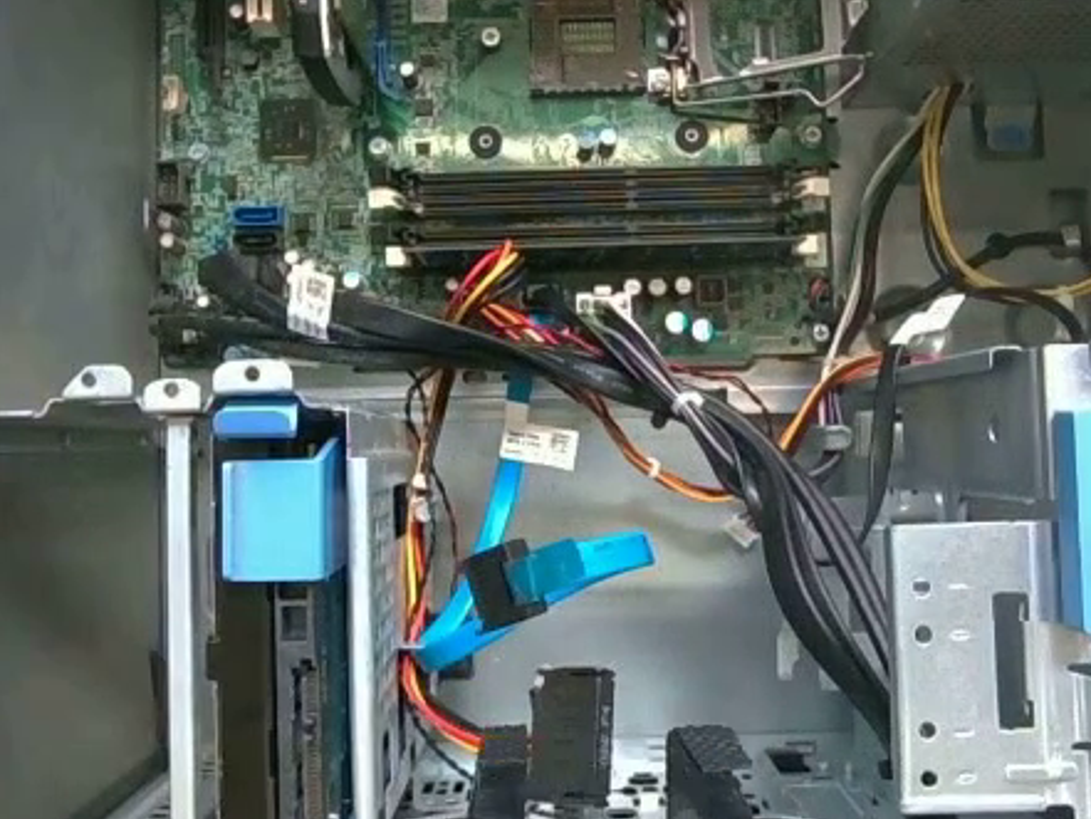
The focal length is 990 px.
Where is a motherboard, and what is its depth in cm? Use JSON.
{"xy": [471, 23], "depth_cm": 36.0}
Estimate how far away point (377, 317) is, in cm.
28.1
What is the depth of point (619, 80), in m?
0.356
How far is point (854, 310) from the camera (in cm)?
34.6
